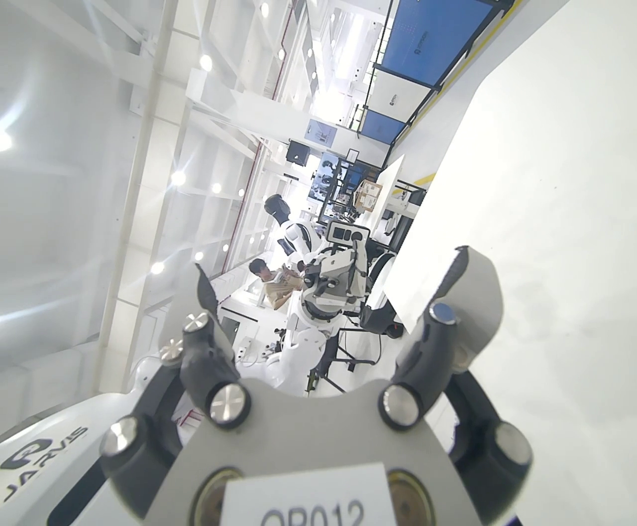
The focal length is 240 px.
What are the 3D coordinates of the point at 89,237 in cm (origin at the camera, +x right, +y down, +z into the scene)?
(-324.5, -18.9, 305.4)

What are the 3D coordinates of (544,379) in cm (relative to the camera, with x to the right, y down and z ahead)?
(18.5, 10.7, 18.7)

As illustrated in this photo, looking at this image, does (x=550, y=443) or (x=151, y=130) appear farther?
(x=151, y=130)

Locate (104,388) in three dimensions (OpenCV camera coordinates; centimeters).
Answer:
(-381.6, 240.1, 382.4)

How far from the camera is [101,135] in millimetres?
2801

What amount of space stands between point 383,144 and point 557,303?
580.7cm

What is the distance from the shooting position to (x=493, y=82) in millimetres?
478

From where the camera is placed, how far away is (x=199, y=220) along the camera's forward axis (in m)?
4.798

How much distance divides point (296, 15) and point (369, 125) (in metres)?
2.958

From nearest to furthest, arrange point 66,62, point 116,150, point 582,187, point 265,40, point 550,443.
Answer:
point 550,443 < point 582,187 < point 66,62 < point 116,150 < point 265,40

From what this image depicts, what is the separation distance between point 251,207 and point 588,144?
20.894ft

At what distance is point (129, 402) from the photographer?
350 mm

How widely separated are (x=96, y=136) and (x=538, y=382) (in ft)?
13.907

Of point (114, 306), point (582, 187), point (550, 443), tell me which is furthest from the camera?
point (114, 306)

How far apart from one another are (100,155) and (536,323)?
168.37 inches

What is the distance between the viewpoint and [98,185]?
9.707 feet

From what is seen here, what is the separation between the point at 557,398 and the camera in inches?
6.83

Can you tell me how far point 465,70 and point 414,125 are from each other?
5.062ft

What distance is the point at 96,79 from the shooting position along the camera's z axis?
2569 millimetres

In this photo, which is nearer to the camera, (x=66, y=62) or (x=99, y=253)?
(x=66, y=62)

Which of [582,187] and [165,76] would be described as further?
[165,76]

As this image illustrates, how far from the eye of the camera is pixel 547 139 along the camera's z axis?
282mm

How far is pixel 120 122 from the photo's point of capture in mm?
2985
